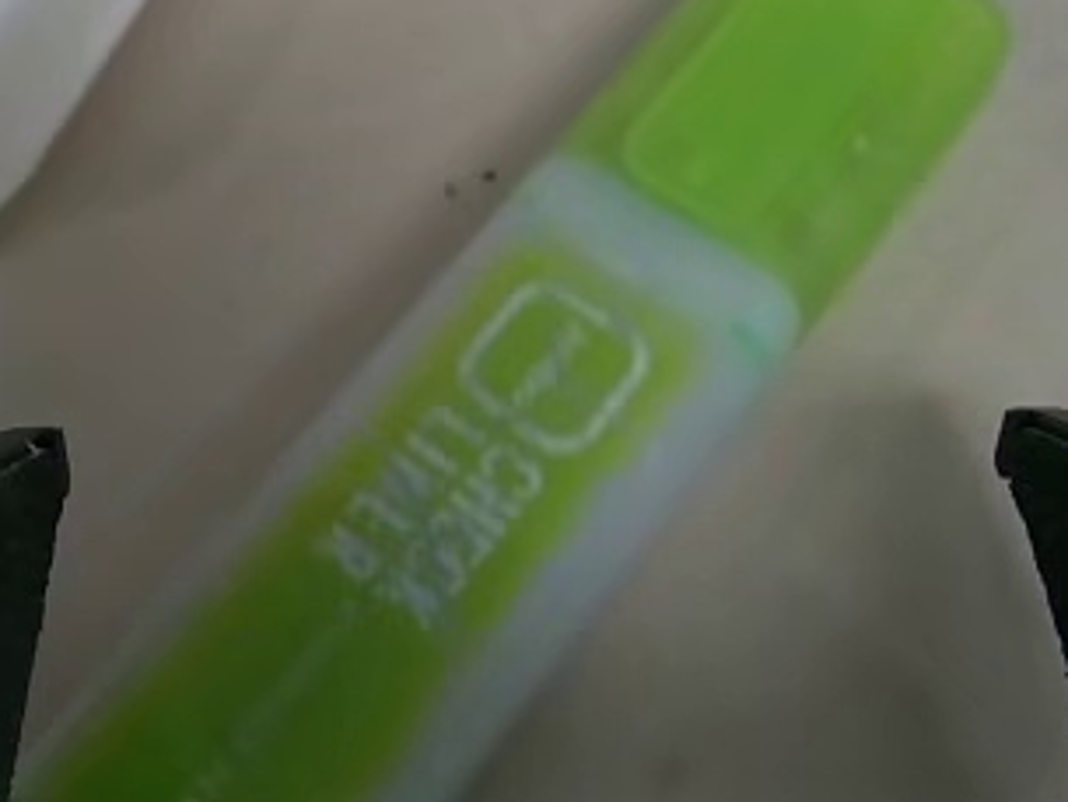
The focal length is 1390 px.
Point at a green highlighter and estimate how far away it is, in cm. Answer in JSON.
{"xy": [498, 509], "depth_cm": 9.8}
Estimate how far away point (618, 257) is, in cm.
10.5
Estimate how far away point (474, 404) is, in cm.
10.1
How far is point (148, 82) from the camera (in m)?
0.133
